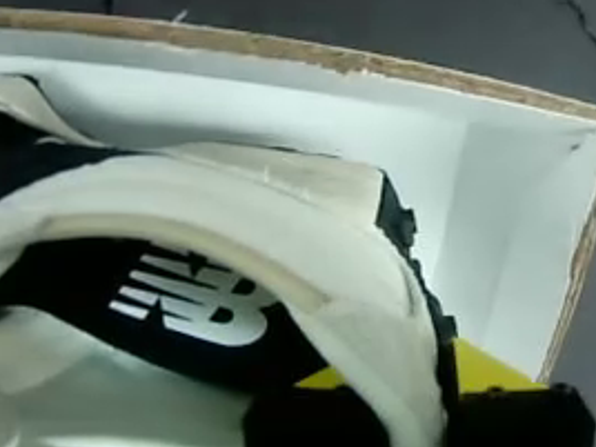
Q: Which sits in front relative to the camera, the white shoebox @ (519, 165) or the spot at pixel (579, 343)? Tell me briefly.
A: That's the white shoebox @ (519, 165).
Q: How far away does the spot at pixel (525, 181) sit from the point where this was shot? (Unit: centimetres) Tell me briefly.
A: 16.6 cm, roughly.
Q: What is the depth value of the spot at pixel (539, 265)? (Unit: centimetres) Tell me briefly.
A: Depth: 15.1 cm.
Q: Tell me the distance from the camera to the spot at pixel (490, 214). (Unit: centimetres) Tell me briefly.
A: That's 19.3 cm.
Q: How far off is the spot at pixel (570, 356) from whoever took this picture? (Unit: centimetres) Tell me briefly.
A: Somewhere near 28.1 cm.
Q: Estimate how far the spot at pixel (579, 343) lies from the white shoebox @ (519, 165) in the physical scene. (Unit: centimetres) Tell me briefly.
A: Somewhere around 18.5 cm.
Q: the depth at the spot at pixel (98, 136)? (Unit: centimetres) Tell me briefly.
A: Close to 20.0 cm.
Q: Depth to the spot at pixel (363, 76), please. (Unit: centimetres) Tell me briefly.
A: 11.1 cm or so.
